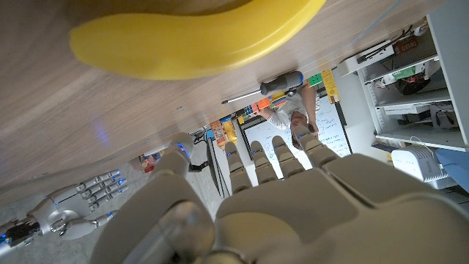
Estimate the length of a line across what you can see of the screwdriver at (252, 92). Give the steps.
Real span ≈ 21.0 cm
Edge pixels: (221, 103), (303, 76)
Span in the image = sqrt((303 - 221)^2 + (103 - 76)^2) = 86 px
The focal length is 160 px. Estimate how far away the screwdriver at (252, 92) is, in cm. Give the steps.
Distance = focal length * real span / span in the image = 160 * 21.0 / 86 = 39.1 cm
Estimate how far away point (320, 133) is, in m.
2.055
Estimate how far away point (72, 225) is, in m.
0.391
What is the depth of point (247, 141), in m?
2.231
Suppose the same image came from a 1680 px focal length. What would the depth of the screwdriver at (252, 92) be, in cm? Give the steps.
Distance = focal length * real span / span in the image = 1680 * 21.0 / 86 = 410.2 cm
